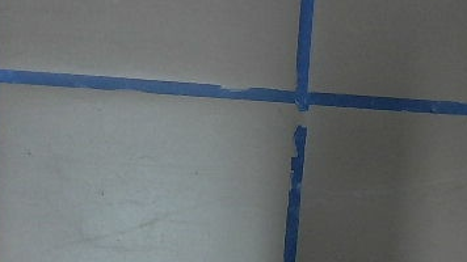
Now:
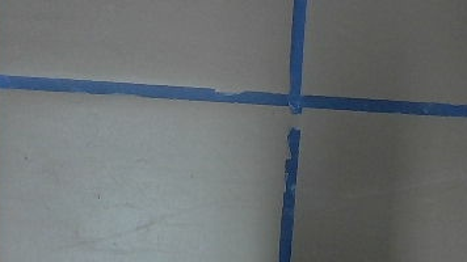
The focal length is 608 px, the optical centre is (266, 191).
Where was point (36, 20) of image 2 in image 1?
[40, 14]
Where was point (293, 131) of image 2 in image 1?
[299, 129]
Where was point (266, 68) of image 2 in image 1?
[273, 65]
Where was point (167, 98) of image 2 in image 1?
[172, 95]
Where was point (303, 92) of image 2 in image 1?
[310, 89]
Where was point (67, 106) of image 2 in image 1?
[71, 102]
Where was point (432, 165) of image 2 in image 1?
[439, 164]
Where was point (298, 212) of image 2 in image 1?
[303, 211]
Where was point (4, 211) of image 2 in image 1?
[7, 207]
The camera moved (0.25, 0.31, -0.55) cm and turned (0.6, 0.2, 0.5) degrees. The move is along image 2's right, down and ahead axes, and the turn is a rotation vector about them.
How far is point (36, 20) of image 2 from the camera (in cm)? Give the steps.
Match in image 1: (40, 14)
Lens distortion: small
With the camera's turn undone = (40, 14) rotated by (-0.6, -0.2, -0.5) degrees = (37, 23)
Shift in y = 23 - 20 = 3 px, too small to triangulate
Estimated depth ≈ 46.5 cm
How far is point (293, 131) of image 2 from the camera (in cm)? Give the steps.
Match in image 1: (299, 129)
Lens distortion: small
With the camera's turn undone = (299, 129) rotated by (-0.6, -0.2, -0.5) degrees = (296, 135)
Shift in y = 135 - 131 = 4 px, too small to triangulate
Estimated depth ≈ 48.3 cm
